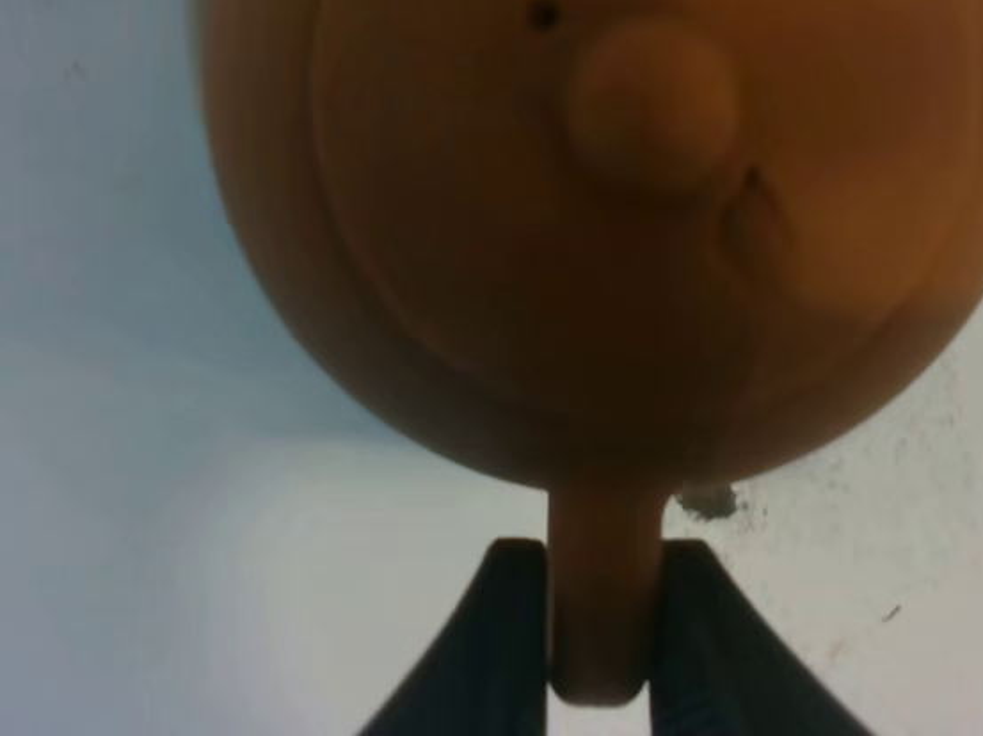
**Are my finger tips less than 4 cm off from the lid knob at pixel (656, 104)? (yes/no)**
No.

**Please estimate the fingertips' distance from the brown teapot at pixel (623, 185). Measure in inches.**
Straight-line range from the fingertips to the brown teapot at pixel (623, 185): 2 in.

